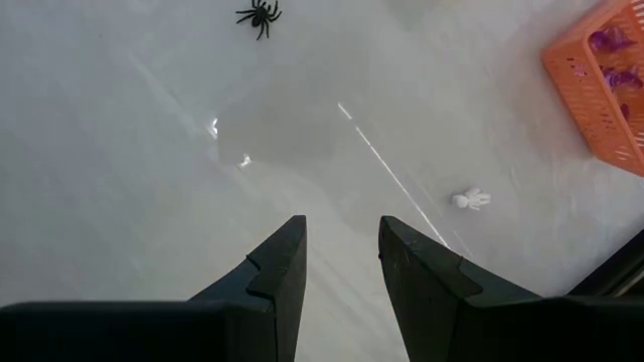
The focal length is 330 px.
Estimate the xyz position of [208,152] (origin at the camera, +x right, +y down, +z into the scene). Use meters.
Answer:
(-0.092, -0.024, 0.268)

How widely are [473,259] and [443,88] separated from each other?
17.2 cm

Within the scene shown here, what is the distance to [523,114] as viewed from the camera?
0.995 feet

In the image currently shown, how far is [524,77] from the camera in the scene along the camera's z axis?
0.296m

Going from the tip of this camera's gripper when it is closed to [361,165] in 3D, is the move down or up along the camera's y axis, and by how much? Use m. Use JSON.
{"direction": "up", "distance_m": 0.032}

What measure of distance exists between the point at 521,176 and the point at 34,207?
1.404 ft

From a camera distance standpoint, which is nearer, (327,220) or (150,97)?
(150,97)

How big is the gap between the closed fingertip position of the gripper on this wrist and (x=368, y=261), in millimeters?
212

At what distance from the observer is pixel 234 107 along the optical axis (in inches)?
10.40

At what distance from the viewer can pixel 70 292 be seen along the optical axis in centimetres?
27.5

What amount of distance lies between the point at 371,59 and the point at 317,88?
5.2cm

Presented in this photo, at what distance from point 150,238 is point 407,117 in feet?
0.799

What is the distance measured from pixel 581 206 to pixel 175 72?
40.6 centimetres

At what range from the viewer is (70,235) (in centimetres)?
26.6

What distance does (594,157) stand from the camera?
32.4cm

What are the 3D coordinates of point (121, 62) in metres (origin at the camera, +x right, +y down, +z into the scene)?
(-0.152, -0.090, 0.246)

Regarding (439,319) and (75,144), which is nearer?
(439,319)

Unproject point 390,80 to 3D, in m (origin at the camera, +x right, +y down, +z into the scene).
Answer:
(0.059, -0.085, 0.278)

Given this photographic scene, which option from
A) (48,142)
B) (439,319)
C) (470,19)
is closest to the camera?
(439,319)

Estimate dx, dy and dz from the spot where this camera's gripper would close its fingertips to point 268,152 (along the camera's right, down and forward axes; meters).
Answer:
(-0.055, -0.043, 0.166)

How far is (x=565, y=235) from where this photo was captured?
33.9 centimetres

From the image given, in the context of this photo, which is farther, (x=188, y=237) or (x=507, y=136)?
(x=507, y=136)

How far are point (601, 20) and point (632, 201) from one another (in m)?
0.213

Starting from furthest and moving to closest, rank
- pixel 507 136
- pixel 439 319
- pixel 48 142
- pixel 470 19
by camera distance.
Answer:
pixel 507 136, pixel 470 19, pixel 48 142, pixel 439 319

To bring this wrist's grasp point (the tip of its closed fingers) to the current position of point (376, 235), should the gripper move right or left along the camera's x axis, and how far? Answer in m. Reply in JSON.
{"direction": "right", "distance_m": 0.041}

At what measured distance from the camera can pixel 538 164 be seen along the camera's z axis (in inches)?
12.47

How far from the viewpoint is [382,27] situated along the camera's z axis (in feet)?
0.881
